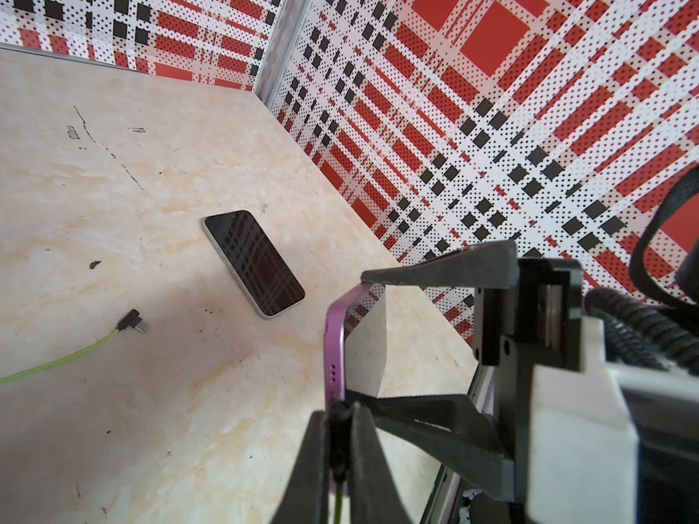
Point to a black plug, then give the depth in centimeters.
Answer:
(339, 415), 8.7 centimeters

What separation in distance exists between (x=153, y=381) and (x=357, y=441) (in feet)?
0.785

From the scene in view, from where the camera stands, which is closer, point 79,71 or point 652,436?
point 652,436

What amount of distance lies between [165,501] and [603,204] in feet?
1.968

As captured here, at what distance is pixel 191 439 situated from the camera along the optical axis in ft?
0.768

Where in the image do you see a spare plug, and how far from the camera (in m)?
[133,321], 0.257 m

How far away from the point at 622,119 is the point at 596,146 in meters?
0.037

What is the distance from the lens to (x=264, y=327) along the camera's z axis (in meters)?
0.331

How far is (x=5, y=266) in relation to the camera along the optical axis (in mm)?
230

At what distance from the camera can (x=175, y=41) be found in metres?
0.519

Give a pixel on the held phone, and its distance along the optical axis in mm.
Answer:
(333, 345), 111 mm

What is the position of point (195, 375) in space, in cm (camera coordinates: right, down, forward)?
(-14.0, 9.7, 26.4)

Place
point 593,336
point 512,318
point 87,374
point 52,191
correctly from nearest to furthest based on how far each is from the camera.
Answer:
point 593,336
point 512,318
point 87,374
point 52,191

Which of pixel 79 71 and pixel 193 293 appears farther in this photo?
pixel 79 71

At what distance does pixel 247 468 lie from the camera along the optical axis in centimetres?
24.5

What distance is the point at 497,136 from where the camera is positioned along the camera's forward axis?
0.489m

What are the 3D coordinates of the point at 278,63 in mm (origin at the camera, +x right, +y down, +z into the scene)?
(-164, -424, 662)

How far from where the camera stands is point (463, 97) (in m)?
0.499

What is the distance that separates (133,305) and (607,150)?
609 mm

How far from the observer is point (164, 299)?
0.939ft
